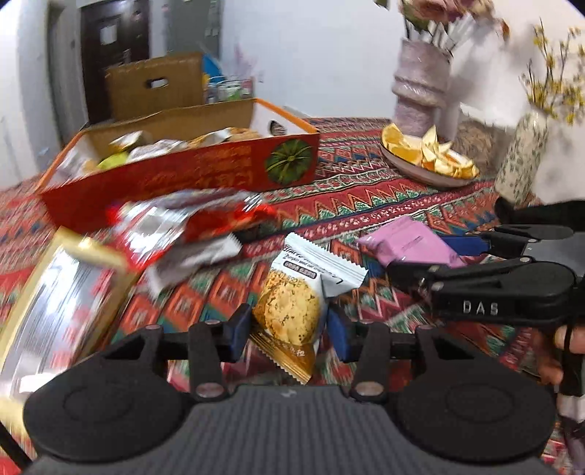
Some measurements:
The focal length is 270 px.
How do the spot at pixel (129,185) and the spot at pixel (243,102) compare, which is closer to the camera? the spot at pixel (129,185)
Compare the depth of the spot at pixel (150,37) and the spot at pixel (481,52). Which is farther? the spot at pixel (150,37)
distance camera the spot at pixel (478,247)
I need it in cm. 19.6 centimetres
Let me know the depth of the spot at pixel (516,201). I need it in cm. 36.2 centimetres
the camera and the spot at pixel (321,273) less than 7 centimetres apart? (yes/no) no
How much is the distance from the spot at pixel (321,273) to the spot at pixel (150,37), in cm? 465.4 centimetres
